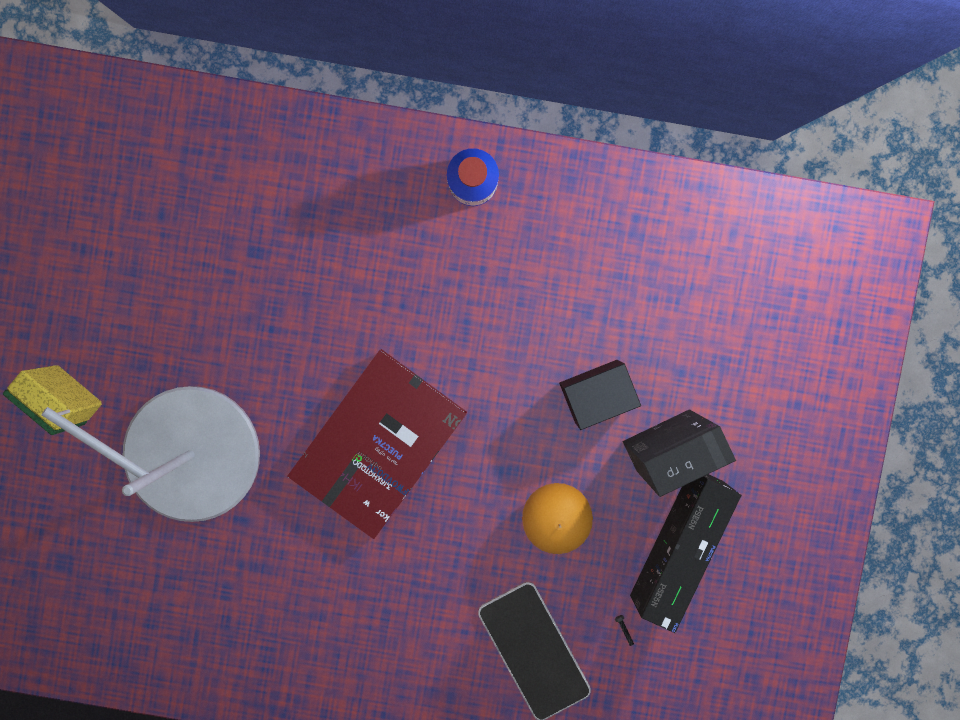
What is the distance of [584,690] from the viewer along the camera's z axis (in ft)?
4.516

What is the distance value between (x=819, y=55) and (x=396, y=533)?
0.819 m

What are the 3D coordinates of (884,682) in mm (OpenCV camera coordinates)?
(788, 628, 2323)

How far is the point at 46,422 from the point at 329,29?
978 millimetres

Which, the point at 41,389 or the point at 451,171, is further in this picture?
the point at 451,171

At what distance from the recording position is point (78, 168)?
134.8cm

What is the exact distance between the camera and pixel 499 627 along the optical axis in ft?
4.501

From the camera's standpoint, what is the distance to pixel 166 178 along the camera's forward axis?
1.349 m

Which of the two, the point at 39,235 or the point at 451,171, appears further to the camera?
the point at 39,235

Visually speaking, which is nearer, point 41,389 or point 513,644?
point 41,389

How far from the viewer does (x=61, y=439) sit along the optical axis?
4.482ft

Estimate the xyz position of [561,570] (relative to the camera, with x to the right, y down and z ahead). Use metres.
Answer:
(0.094, 0.243, 1.377)

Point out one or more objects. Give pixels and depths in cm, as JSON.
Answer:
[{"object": "phone", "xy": [534, 651], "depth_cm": 137.4}]

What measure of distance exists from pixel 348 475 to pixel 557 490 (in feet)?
0.772

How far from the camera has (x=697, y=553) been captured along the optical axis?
1.278 meters

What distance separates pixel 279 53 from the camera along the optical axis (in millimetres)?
2249

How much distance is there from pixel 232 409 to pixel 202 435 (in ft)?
0.149

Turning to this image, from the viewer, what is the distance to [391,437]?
1340 millimetres
